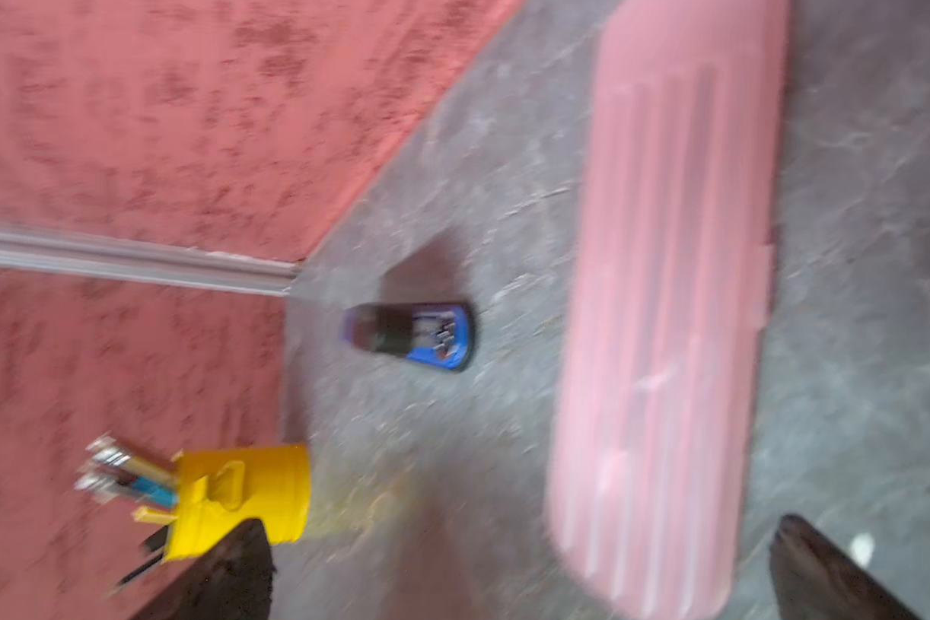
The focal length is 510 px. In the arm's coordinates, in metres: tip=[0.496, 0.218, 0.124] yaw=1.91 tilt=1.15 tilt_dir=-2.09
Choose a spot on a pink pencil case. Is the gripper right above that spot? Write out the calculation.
Pink pencil case: at (667, 288)
Spot straight below the gripper: (809, 509)
Offset right in the picture ~ -0.031 m
Offset up in the picture ~ 0.067 m
Picture right, in the arm's axes = (cos(yaw), sin(yaw)) = (cos(1.91), sin(1.91)) = (-0.333, 0.943)
Picture up, in the arm's axes = (-sin(yaw), cos(yaw)) = (-0.943, -0.333)
Move = offset right * picture right + offset up * picture up = -0.031 * (-0.333, 0.943) + 0.067 * (-0.943, -0.333) = (-0.053, -0.052) m
Goal = tip + move = (0.496, 0.218) + (-0.053, -0.052) = (0.443, 0.166) m
Length of the move = sqrt((-0.053)**2 + (-0.052)**2) = 0.074 m
Lined up (within 0.02 m)? 0.074 >= 0.02, so no
